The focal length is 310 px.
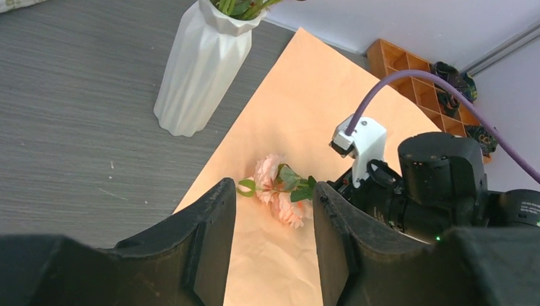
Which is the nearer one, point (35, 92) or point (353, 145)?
point (353, 145)

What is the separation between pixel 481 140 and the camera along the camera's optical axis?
29.80 inches

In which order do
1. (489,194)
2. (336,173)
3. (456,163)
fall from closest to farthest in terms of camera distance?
(456,163) < (489,194) < (336,173)

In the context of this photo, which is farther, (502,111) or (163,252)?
(502,111)

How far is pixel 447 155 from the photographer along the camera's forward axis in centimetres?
26.8

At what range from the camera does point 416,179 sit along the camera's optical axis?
29.0cm

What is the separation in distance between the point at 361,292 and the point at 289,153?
0.49m

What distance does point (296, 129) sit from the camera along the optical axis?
585 mm

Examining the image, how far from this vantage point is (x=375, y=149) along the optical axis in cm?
36.4

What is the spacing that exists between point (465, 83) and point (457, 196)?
704mm

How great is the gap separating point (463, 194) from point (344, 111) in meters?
0.39

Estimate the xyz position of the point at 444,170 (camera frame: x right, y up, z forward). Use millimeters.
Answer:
(155, -15, 272)

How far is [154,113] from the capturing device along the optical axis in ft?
1.53

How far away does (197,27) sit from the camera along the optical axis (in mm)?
307

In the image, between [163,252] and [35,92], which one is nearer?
[163,252]

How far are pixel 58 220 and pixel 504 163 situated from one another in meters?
0.93

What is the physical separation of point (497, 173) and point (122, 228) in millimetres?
860

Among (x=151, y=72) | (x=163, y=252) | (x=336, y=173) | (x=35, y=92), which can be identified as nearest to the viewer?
(x=163, y=252)

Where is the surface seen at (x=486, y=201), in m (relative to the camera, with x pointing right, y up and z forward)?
(0.211, -0.047, 0.297)

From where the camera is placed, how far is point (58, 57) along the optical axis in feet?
1.44

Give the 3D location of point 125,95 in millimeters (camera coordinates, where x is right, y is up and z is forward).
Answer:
(-214, 86, 464)

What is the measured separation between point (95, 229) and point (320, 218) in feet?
1.18

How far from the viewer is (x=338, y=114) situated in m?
0.65
